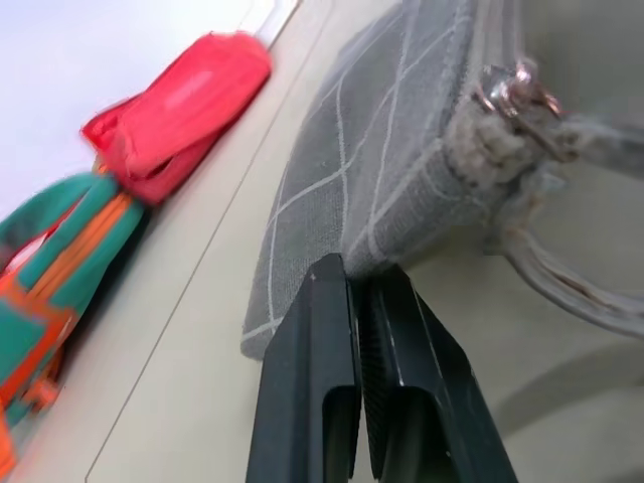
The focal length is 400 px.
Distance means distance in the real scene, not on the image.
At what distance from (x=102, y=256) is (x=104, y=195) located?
0.061m

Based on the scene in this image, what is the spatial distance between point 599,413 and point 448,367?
0.047m

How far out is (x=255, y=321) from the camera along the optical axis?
0.428ft

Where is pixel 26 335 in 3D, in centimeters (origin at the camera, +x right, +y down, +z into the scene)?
(-23.1, 7.3, 30.7)

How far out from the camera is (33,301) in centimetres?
31.3

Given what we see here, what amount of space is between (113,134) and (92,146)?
0.026 meters

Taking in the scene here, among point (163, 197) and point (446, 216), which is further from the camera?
point (163, 197)

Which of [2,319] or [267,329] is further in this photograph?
[2,319]

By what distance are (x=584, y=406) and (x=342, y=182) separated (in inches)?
3.23

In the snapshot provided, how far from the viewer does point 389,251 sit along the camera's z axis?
7.2 centimetres

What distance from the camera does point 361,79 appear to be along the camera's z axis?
14.2 centimetres

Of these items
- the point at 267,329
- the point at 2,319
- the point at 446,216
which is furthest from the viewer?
the point at 2,319

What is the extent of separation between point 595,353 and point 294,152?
0.392 feet

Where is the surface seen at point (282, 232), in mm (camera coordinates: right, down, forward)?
(-13, -4, 135)

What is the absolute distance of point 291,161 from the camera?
0.157 m

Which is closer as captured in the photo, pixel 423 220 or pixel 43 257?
pixel 423 220

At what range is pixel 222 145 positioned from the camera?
0.363 metres

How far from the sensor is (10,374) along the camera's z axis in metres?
0.302

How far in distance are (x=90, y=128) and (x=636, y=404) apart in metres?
0.519

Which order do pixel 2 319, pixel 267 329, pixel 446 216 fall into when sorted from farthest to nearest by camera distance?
pixel 2 319
pixel 267 329
pixel 446 216

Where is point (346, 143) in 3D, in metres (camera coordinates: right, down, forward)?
(0.008, -0.033, 0.131)

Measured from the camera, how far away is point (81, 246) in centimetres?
33.9

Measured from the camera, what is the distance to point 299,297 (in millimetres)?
73
